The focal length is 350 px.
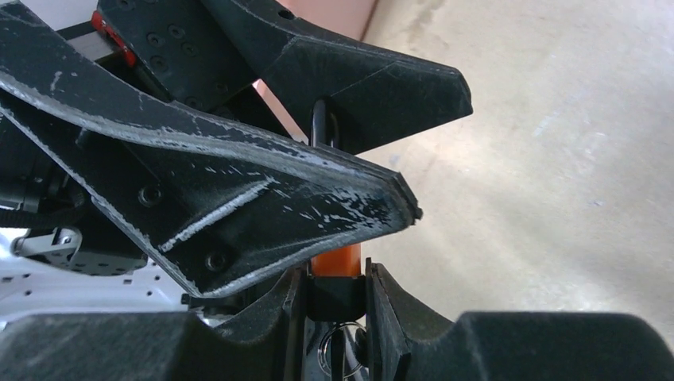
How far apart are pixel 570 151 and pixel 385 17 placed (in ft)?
0.954

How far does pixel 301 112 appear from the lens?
0.475ft

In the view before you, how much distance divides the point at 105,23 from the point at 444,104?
0.119 m

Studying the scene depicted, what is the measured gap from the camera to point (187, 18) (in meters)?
0.135

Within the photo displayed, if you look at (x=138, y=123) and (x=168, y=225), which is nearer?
(x=138, y=123)

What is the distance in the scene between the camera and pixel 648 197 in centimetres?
15.5

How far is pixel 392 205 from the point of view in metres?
0.077

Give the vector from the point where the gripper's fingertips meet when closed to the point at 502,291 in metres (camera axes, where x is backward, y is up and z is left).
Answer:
(-0.066, -0.034, -0.101)

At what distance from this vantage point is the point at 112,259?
22.4cm

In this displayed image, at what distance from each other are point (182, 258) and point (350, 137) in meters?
0.076

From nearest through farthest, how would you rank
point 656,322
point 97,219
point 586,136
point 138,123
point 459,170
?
point 138,123, point 656,322, point 586,136, point 97,219, point 459,170

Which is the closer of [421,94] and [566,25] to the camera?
[421,94]

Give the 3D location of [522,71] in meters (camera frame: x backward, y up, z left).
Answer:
(-0.225, 0.082, -0.118)

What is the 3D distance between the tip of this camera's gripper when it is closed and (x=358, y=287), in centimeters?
2.9

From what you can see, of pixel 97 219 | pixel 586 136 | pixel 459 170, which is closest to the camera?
pixel 586 136

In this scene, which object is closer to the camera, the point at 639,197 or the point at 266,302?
the point at 266,302

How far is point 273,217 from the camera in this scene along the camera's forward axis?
98 mm

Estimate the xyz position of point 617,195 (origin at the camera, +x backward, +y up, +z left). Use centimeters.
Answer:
(-16.7, 0.0, -13.4)

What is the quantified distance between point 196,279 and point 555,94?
21.4 cm

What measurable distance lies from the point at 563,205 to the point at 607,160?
3.1 cm

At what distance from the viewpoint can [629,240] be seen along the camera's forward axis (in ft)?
0.522

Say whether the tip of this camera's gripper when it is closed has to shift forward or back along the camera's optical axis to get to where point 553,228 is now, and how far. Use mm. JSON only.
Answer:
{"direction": "forward", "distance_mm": 44}

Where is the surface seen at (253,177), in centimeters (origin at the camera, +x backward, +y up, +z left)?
(-9.1, 0.5, 2.4)

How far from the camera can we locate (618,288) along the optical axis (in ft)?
0.527

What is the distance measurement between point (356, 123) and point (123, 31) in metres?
0.088

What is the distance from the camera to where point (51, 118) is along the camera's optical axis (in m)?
0.096

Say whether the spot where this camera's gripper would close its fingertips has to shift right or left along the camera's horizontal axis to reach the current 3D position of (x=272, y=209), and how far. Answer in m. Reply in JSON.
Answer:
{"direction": "left", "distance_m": 0.018}
